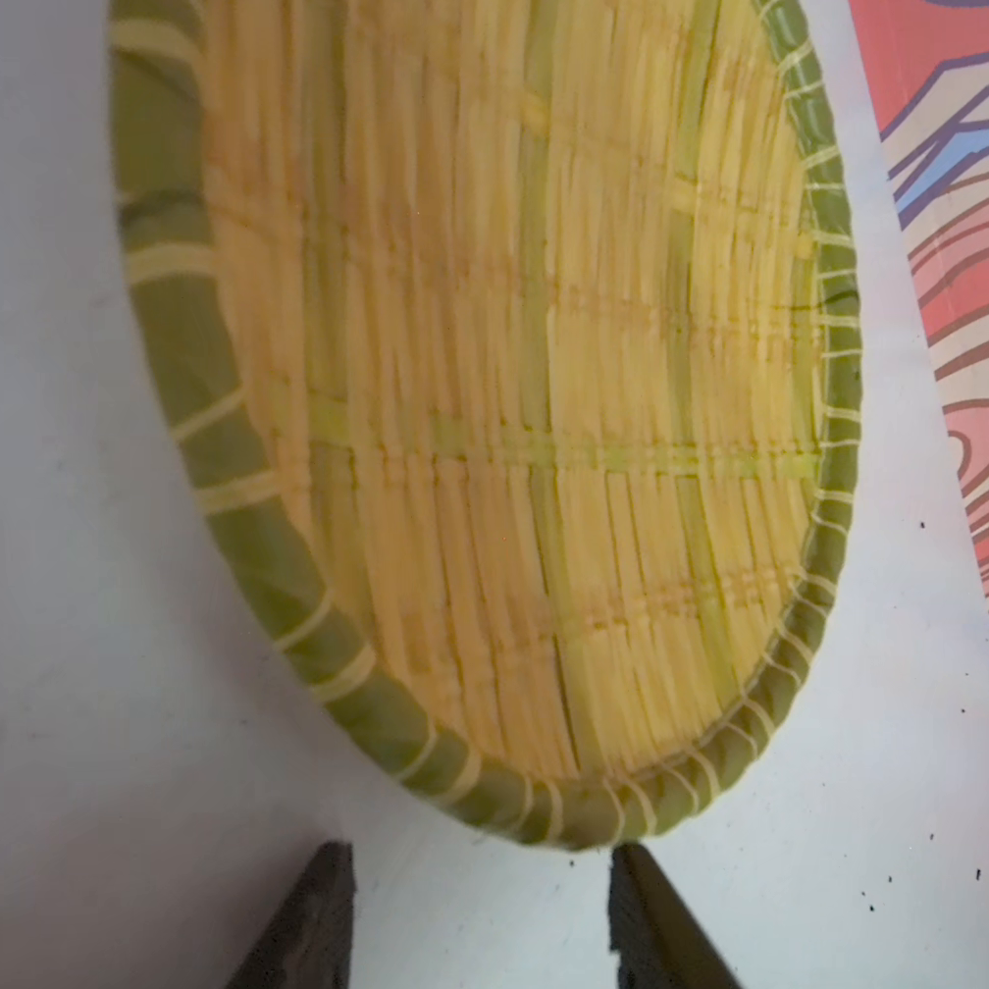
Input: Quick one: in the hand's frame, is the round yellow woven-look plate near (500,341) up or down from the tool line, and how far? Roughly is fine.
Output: Up 6 centimeters.
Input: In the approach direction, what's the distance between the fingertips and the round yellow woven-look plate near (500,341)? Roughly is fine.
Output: 5 centimeters.
